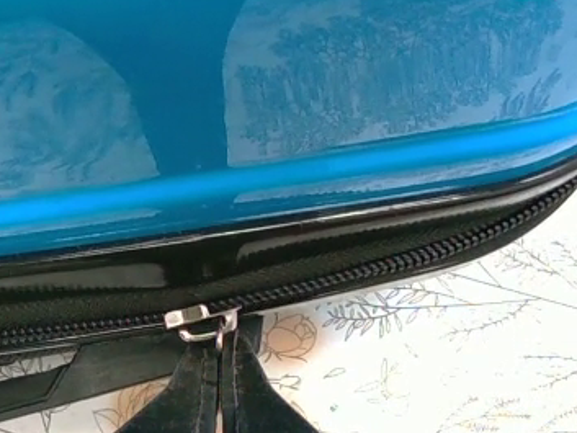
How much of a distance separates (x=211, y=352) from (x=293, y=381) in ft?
0.389

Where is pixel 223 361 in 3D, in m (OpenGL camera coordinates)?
(-0.013, -0.029, -0.124)

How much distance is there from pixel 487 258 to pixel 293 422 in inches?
7.22

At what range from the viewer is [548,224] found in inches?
10.36

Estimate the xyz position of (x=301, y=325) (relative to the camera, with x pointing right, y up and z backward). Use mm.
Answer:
(5, -43, -248)

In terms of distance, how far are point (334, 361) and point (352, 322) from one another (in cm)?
1.7

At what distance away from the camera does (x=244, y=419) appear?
3.62 inches

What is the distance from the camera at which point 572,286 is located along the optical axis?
25.7 centimetres

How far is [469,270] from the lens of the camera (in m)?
0.257

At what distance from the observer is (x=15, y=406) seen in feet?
0.733

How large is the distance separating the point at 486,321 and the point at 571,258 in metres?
0.042

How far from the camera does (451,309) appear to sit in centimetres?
25.3

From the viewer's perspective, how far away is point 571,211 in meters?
0.265

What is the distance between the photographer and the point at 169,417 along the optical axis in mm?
92

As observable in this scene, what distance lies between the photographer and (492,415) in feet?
0.795

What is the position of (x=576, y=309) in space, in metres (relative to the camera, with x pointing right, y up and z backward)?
(0.110, -0.036, -0.255)
